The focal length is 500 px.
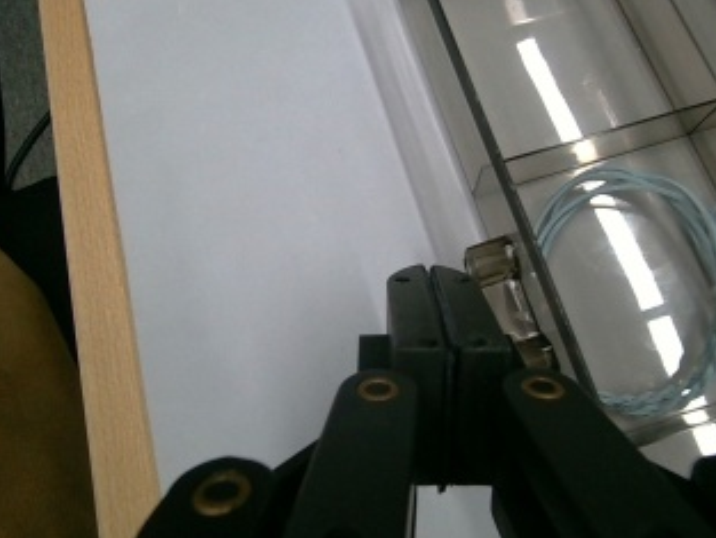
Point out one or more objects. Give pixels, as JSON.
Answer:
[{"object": "small clear handle", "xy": [502, 285]}]

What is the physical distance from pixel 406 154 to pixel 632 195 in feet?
0.217

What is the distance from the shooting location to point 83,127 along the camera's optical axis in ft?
0.569

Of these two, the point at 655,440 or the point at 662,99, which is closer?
the point at 655,440

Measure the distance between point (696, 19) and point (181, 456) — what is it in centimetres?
20.1

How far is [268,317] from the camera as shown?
0.135m

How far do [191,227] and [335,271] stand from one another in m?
0.043

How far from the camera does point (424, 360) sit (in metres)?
0.070

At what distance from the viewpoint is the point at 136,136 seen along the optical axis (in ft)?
0.498

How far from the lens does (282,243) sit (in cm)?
14.0

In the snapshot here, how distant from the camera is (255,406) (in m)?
0.129

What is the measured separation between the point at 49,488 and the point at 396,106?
176 mm

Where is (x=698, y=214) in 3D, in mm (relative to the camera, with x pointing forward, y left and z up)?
(135, -97, 16)

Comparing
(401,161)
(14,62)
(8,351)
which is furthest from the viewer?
(14,62)

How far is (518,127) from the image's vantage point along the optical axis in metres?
0.146

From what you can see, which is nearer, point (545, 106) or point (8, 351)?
point (545, 106)

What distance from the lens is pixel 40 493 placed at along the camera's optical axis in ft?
0.575

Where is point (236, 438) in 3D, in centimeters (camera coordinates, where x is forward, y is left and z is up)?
(12.7, 3.0, -4.3)
